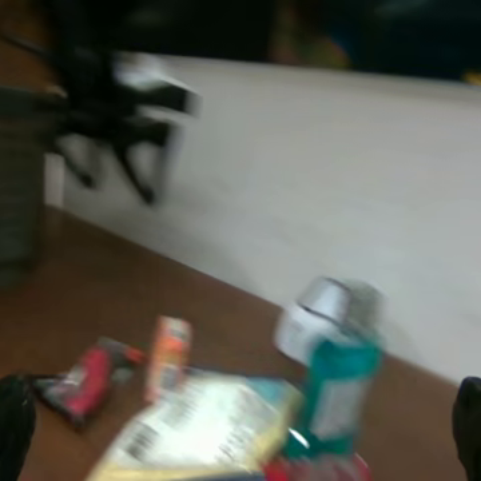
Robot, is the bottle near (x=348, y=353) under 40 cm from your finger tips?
Yes
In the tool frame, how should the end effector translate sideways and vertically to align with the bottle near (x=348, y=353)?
8.6 cm to the right, 16.3 cm down
